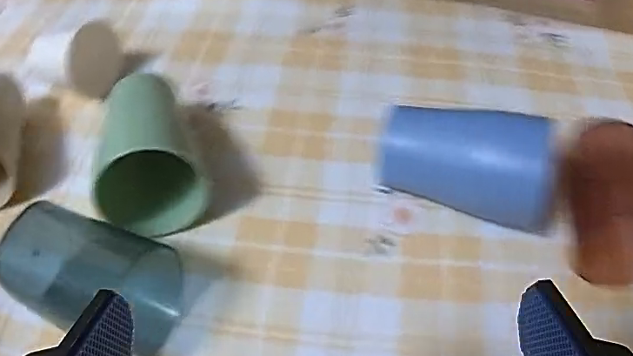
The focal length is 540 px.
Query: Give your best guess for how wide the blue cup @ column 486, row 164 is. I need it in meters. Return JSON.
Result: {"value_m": 0.063}
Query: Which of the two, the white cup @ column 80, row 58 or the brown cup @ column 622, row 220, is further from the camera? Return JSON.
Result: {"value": "white cup"}
